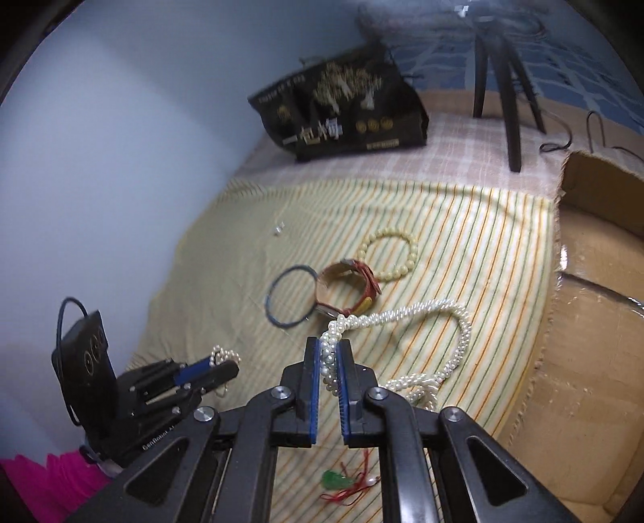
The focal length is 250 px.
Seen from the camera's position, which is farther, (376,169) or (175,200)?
(175,200)

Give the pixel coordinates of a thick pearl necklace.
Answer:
[462, 320]

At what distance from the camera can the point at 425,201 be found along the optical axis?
226 mm

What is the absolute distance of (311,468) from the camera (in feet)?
0.542

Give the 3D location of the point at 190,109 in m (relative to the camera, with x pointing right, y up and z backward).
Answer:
(-0.284, 0.367, -0.383)

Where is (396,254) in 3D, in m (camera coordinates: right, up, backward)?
(0.067, 0.024, -0.219)

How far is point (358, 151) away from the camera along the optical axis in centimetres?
31.9

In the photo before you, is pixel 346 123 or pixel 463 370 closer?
pixel 463 370

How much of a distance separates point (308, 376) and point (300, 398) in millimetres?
13

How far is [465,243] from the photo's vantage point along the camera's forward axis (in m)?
0.186

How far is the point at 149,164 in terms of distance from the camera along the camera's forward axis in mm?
367

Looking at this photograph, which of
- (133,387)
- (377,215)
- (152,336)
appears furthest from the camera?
(152,336)

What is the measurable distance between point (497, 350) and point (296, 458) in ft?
0.608

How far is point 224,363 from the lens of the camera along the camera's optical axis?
194 mm

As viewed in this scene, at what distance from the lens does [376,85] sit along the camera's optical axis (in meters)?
0.217

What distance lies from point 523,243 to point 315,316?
0.664ft

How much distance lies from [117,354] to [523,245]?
2.324ft

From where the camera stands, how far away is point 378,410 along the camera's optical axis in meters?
0.070
